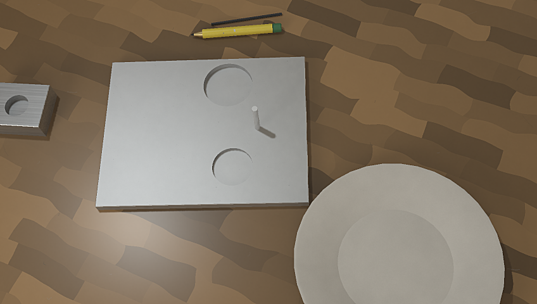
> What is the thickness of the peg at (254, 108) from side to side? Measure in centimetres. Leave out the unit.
0.5
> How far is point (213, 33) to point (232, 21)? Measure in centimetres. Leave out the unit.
2.7
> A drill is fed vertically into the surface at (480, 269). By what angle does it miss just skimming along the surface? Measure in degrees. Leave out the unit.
65
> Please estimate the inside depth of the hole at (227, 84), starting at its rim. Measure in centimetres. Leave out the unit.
0.6
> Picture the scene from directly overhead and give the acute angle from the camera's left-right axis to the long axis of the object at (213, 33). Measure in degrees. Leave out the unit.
3
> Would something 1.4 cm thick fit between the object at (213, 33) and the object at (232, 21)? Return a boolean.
false
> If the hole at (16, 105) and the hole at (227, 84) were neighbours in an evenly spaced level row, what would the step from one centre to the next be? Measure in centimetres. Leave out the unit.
21.0
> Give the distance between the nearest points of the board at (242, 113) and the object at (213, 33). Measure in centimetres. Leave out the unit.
3.0
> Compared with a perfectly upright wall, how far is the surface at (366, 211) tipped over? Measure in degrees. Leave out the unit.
66
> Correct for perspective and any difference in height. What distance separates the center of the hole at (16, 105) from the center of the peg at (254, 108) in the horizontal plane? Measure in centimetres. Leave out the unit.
24.0
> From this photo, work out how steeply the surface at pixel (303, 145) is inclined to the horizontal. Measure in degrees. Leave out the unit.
0
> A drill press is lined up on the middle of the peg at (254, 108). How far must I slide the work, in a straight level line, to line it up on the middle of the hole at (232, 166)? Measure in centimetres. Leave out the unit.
4.7
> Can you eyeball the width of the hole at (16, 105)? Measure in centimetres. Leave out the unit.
2.4
